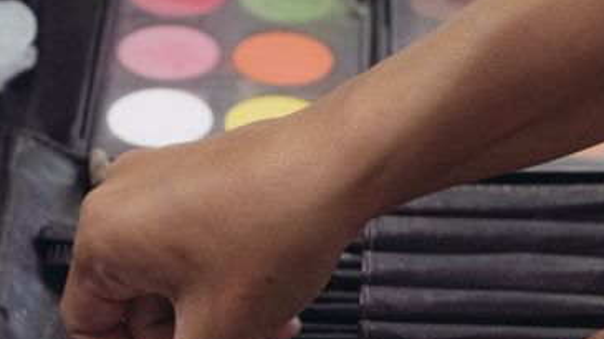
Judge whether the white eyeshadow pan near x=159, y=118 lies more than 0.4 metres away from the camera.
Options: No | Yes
Yes
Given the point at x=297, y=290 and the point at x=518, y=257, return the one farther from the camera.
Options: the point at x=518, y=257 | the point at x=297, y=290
the point at x=518, y=257
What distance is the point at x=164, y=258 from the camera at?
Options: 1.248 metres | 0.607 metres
0.607 metres
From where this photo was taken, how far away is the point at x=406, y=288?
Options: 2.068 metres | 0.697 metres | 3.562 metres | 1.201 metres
0.697 metres
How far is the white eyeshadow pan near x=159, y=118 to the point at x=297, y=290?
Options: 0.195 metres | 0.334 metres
0.195 metres
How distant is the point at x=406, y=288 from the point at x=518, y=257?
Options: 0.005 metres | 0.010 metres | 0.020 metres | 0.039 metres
0.039 metres
